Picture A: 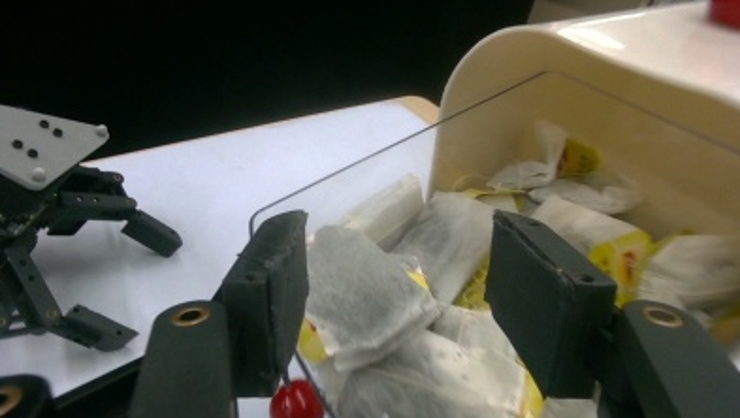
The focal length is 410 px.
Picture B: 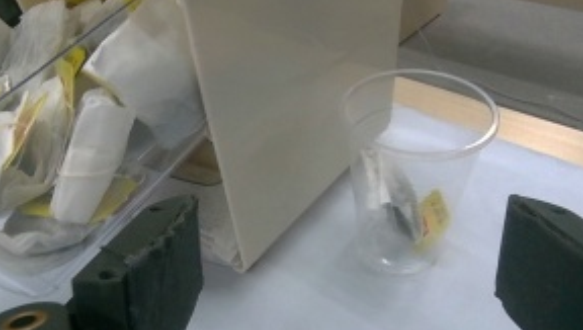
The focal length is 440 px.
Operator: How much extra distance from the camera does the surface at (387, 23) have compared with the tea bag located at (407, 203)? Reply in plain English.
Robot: My estimate is 4cm.
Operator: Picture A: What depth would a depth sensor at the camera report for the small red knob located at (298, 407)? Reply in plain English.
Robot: Estimated at 12cm.
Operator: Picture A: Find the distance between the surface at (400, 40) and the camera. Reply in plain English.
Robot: About 103cm.
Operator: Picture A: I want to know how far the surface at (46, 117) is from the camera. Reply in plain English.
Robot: Looks like 21cm.
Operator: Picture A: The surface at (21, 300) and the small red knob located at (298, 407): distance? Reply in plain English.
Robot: Roughly 20cm in a straight line.
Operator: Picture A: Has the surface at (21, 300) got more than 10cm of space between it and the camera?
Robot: Yes.
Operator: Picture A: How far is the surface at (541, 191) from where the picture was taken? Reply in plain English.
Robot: About 18cm.
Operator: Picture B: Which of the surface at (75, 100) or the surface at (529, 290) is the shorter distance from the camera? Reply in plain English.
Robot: The surface at (529, 290) is in front.
